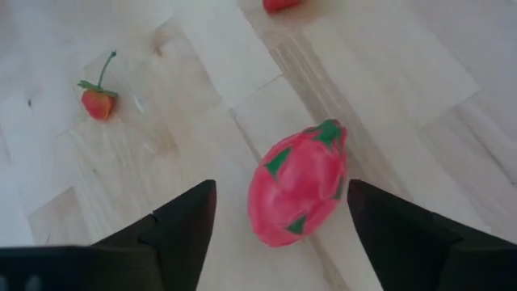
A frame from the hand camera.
end effector lateral offset to the striped magenta fruit @ column 300, row 173: right by 1 centimeter
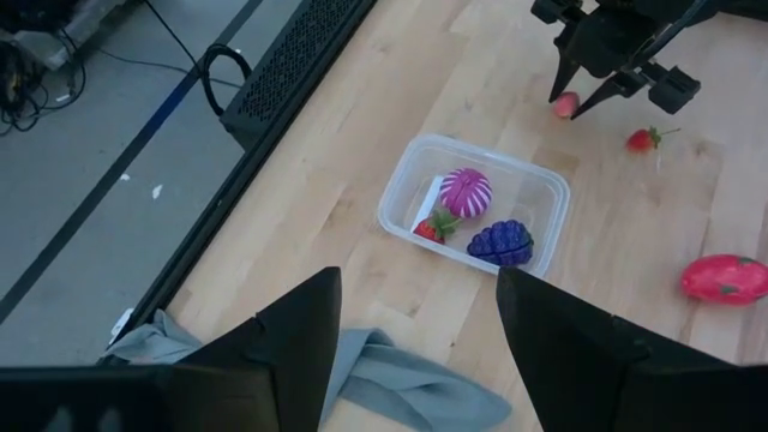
end effector lateral offset to the larger red-pink fruit @ column 724, row 277: right by 29 centimeters
